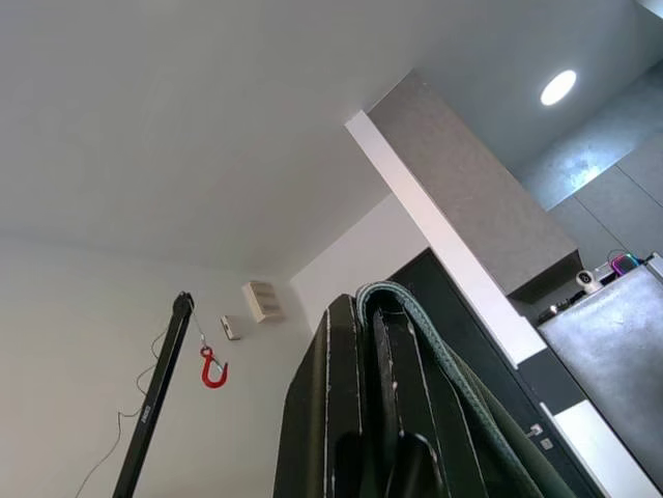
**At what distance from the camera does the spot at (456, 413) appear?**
~69 mm

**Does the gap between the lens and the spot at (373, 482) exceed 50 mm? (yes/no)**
Yes

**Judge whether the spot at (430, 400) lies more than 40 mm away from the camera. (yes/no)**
Yes

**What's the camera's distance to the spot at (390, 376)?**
~74 mm

